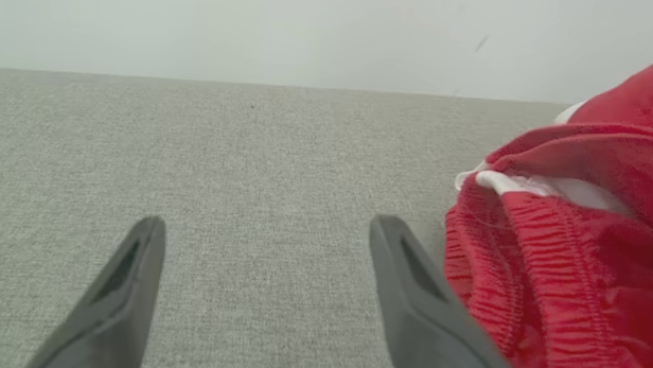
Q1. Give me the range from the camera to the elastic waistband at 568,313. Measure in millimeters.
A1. 160 mm

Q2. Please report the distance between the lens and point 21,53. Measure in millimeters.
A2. 487 mm

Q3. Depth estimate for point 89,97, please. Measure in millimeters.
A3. 323 mm

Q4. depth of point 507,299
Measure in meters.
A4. 0.177 m

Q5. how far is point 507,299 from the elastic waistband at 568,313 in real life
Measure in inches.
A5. 0.8 in

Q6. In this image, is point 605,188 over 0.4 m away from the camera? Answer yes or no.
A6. no

